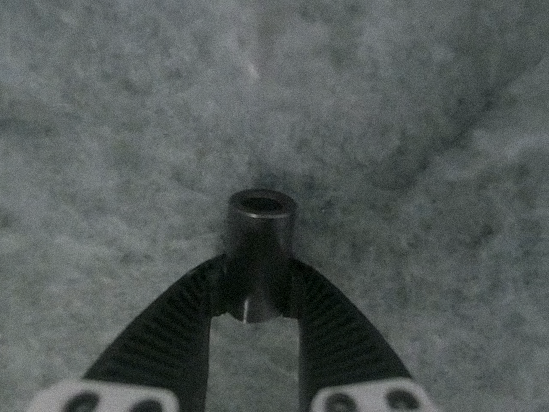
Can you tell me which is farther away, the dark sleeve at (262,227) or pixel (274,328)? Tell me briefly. I think pixel (274,328).
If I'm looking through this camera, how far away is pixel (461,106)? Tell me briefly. About 0.112 m from the camera.
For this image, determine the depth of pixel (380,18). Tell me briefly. 0.105 m or so.
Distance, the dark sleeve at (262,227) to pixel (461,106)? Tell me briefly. The distance is about 0.067 m.
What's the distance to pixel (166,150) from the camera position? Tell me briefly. 0.113 m from the camera.
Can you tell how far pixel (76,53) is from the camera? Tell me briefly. Somewhere near 0.106 m.
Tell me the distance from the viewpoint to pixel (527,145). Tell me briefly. It's 0.115 m away.
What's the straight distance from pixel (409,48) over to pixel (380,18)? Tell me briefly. Looks like 0.011 m.
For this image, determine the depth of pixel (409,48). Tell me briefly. Close to 0.107 m.
